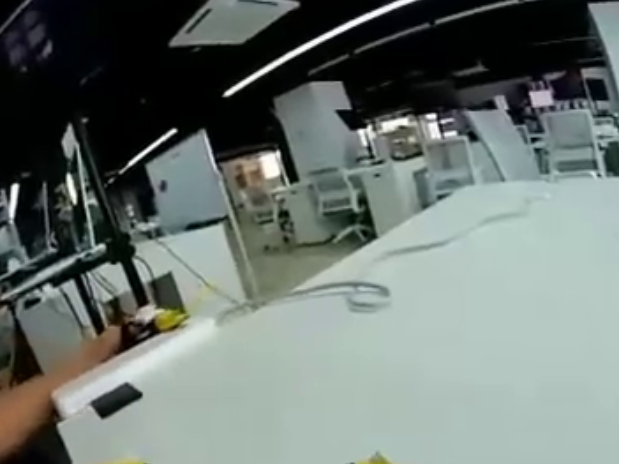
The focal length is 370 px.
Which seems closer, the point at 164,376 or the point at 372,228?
the point at 164,376

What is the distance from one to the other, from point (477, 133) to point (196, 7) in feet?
8.342

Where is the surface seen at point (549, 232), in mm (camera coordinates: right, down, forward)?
(384, -18, 505)

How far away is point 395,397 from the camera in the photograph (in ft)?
0.780

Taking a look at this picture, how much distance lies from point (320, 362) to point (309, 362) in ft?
0.034

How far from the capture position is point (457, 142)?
130.09 inches

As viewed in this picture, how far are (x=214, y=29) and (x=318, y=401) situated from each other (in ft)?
11.735

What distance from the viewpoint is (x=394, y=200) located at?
3.641 metres

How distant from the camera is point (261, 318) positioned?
456mm

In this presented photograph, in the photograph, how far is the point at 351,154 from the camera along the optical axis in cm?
588.3

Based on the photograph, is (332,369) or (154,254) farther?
(154,254)

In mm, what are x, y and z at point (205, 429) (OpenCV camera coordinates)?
(-77, 149, 245)

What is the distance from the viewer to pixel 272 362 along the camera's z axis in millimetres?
336

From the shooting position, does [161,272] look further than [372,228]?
No

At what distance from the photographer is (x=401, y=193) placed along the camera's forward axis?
3.606 metres

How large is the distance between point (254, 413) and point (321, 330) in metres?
0.140

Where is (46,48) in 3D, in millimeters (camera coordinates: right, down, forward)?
(-597, -489, 660)

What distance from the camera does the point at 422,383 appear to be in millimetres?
246

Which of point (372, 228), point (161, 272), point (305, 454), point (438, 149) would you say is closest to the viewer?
point (305, 454)

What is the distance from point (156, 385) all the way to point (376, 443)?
0.802ft

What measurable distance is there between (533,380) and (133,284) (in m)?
0.974

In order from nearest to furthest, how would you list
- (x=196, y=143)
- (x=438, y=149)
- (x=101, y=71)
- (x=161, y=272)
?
(x=101, y=71) < (x=161, y=272) < (x=196, y=143) < (x=438, y=149)

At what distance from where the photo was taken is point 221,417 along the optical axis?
259mm
